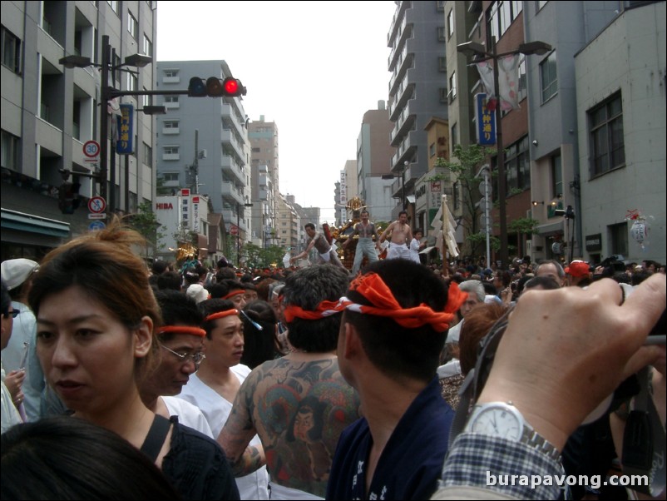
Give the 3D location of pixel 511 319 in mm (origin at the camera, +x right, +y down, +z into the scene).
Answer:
(264, 102, 871)

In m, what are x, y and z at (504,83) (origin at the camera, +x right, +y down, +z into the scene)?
(3.38, -3.30, 11.59)

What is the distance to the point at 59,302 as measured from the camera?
200cm

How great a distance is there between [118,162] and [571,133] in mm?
25043

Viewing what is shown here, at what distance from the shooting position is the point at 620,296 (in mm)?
872

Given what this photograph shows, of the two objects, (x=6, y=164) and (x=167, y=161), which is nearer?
(x=6, y=164)

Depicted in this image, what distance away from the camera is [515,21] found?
2.87 meters

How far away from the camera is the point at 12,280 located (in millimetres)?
3762

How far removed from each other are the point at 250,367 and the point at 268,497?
1.97 metres

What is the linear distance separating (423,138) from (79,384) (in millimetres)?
50301

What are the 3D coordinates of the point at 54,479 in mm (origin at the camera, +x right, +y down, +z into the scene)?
(-546, 449, 1147)

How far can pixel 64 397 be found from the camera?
1953 millimetres

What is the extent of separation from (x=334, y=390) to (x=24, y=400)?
2243 millimetres

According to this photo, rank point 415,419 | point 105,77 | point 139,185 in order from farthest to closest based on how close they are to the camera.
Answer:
point 139,185
point 105,77
point 415,419

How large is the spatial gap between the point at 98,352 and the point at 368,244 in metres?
12.0

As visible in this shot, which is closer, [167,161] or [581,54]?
[581,54]

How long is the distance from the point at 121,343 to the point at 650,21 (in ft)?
5.90

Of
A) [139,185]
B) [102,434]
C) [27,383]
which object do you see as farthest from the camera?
[139,185]

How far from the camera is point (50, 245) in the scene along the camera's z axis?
6.32 metres

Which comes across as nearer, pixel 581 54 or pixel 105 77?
pixel 581 54

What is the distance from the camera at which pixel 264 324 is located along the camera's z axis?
5516 millimetres

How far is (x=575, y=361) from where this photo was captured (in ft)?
2.70

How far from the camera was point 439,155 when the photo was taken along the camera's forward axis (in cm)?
4103
